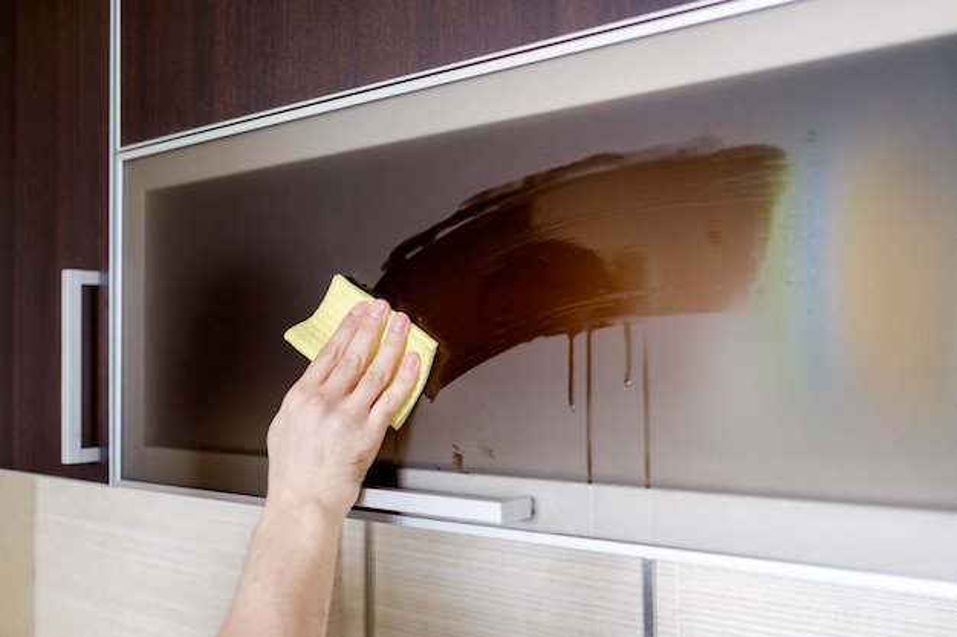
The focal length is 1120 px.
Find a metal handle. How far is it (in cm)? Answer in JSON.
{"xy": [74, 367], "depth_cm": 100.1}
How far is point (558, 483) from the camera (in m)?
0.738
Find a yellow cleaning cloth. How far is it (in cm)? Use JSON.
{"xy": [332, 320], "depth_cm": 84.3}
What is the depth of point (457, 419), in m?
0.784
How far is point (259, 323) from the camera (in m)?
0.893
